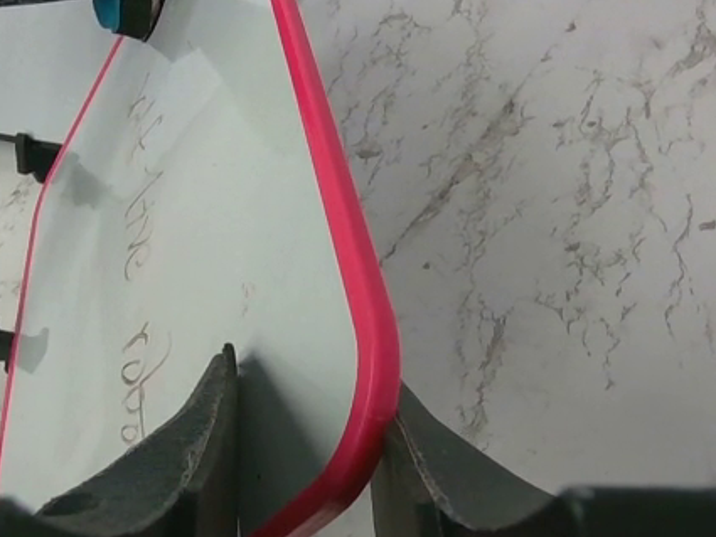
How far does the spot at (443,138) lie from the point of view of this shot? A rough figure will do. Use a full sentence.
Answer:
The distance from the camera to the spot at (443,138) is 375mm.
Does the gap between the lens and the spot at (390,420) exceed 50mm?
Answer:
yes
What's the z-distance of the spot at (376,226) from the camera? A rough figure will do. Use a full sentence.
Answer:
The camera's distance to the spot at (376,226) comes out to 362mm.
